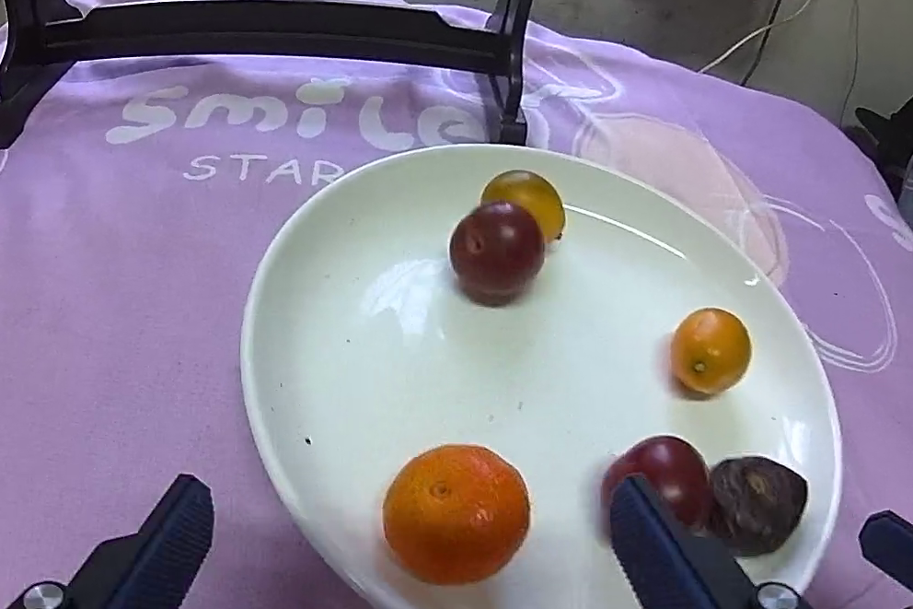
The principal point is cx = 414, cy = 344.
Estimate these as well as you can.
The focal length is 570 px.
1. where is the tangerine relative to the camera? answer as x, y, z in millimeters, using x right, y down, z forward.
(12, 50, 152)
